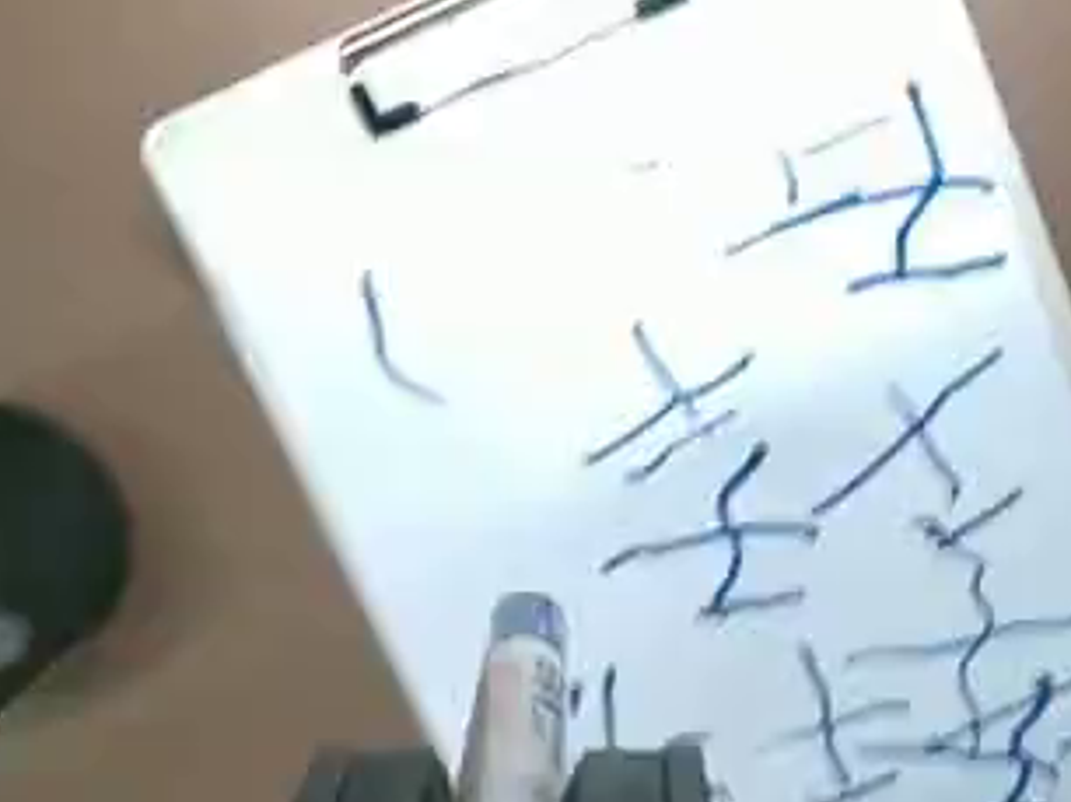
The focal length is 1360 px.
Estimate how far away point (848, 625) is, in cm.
39.6
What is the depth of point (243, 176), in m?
0.379
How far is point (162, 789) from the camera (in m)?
0.431
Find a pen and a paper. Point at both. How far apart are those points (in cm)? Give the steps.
Pen: pixel (509, 768), depth ≈ 14.6 cm
Paper: pixel (694, 348), depth ≈ 38.0 cm
Difference across the image ≈ 6.5 cm
Depth difference = 38.0 - 14.6 = 23.4 cm
Total distance = sqrt(difference across the image^2 + depth difference^2) = sqrt(6.5^2 + 23.4^2) = 24.3 cm
